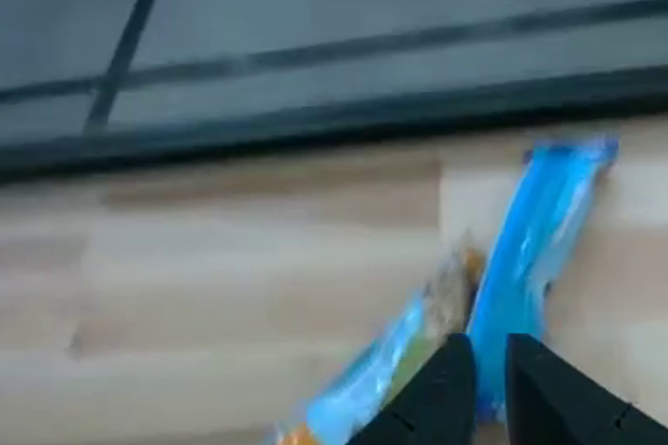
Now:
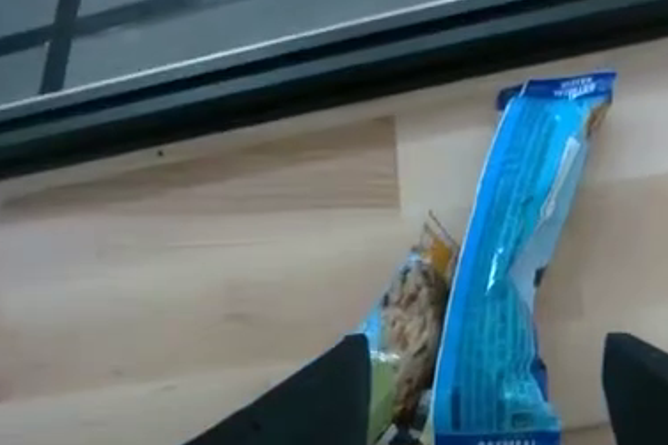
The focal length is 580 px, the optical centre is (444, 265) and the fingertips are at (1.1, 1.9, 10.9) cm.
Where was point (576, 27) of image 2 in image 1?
[589, 108]
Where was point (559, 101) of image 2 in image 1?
[573, 160]
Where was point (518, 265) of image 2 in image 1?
[532, 278]
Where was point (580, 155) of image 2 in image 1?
[586, 200]
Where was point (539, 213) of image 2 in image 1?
[551, 240]
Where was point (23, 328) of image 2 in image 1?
[113, 299]
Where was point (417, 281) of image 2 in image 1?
[453, 278]
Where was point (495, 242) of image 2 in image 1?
[515, 259]
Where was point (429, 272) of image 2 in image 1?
[463, 273]
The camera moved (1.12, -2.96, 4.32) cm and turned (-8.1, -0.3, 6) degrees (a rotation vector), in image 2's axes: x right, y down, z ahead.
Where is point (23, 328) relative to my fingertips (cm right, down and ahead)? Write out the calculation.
Same point in image 1: (113, 299)
Lens distortion: small
With the camera's turn undone = (113, 299) rotated by (8.1, 0.3, -6) degrees = (119, 251)
Shift in x = 119 - 23 = 96 px
Pixels from centre = 119 - 444 = -325 px
Depth = (focal length · move right - pixels from centre · move ahead) / shift = (580 · 1.12 - (-325) · 4.32) / 96 = (649.6 - (-1404)) / 96 = 2053.6 / 96 = 21.4 cm
Right of the camera ≈ -15.7 cm
Down from the camera ≈ 2.4 cm
Offset = (right, down, depth) - fingertips = (-15.7, 2.4, 21.4) - (1.1, 1.9, 10.9) = (-16.8, 0.5, 10.5) cm
Would the fingertips close on that exact spot? no
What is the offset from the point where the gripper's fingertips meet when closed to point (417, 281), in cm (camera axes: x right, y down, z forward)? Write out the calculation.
Same point in image 1: (453, 278)
Lens distortion: small
With the camera's turn undone = (453, 278) rotated by (8.1, 0.3, -6) degrees = (453, 195)
Shift in y = 195 - 281 = -86 px
Pixels from centre = 195 - 265 = -70 px
Depth = (focal length · move down - pixels from centre · move ahead) / shift = (580 · (-2.96) - (-70) · 4.32) / (-86) = (-1716.8 - (-302.4)) / (-86) = -1414.4 / (-86) = 16.4 cm
Right of the camera = (x - centre x) · depth / focal length = (417 - 444) · 16.4 / 580 = -0.8 cm
Down from the camera = (y - centre y) · depth / focal length = (281 - 265) · 16.4 / 580 = 0.5 cm
Offset = (right, down, depth) - fingertips = (-0.8, 0.5, 16.4) - (1.1, 1.9, 10.9) = (-1.9, -1.4, 5.5) cm
Would the fingertips close on that exact spot? no
